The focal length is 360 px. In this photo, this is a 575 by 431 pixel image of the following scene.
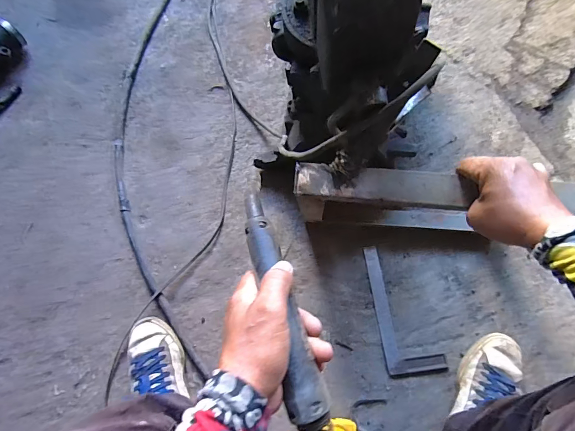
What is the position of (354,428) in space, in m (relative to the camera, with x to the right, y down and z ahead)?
(0.119, 0.377, 0.632)

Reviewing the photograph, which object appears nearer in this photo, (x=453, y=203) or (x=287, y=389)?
(x=287, y=389)

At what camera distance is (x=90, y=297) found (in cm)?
76.2

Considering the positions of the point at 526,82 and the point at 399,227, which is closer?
the point at 399,227

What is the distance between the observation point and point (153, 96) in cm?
90.5

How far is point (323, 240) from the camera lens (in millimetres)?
748

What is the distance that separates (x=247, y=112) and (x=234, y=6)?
35.5 cm

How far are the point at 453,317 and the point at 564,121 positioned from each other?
1.863 ft

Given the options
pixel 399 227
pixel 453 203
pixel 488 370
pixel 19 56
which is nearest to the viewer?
pixel 453 203

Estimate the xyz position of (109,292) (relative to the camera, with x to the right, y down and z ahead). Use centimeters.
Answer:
(-37.8, 16.3, 75.9)

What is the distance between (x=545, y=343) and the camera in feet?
2.211

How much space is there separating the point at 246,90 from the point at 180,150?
22.4cm

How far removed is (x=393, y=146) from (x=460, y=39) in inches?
18.40

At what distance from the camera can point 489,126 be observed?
835 millimetres

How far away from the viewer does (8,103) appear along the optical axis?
3.019 feet

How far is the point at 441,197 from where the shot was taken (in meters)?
0.404

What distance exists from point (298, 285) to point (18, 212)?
66.9 centimetres

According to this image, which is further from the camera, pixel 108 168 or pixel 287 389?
pixel 108 168

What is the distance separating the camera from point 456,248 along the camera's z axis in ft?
2.430

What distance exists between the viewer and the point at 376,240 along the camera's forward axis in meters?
0.752

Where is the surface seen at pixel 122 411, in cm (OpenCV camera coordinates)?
(-21.7, 25.8, 46.8)

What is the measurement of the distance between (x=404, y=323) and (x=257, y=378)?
525 millimetres

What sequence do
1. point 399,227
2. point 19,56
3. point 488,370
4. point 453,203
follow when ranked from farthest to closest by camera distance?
point 19,56 > point 399,227 > point 488,370 > point 453,203
